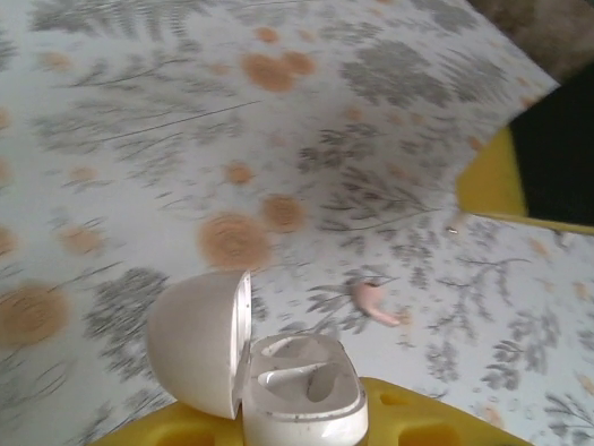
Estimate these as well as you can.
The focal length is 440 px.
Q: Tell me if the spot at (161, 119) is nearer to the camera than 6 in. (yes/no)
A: No.
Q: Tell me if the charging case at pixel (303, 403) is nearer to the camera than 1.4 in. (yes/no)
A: No.
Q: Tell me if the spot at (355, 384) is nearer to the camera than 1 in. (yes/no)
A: No.
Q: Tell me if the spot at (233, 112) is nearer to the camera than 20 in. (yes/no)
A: Yes.
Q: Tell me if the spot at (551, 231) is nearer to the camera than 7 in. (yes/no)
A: No.
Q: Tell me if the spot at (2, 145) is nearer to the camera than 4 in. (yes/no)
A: No.
